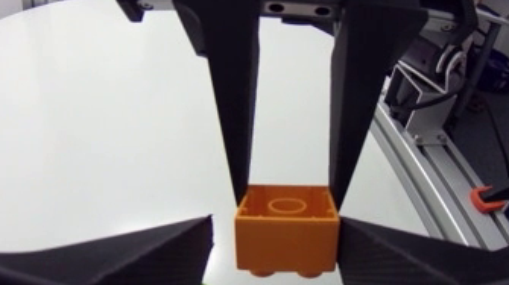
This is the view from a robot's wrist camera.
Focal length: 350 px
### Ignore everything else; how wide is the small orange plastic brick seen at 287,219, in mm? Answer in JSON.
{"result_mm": 31}

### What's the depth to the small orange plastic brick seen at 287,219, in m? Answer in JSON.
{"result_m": 0.102}

